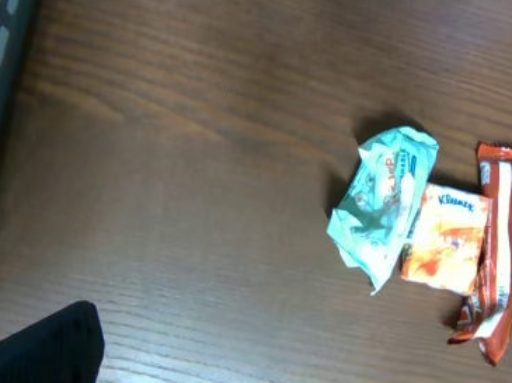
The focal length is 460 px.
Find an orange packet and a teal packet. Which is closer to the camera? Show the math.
Orange packet: at (509, 173), depth ~ 35.4 cm
Teal packet: at (372, 218), depth ~ 31.4 cm
Compare the depths: 31.4 < 35.4
Answer: teal packet
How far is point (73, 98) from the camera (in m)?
0.326
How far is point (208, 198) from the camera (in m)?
0.334
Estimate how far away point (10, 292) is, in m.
0.304
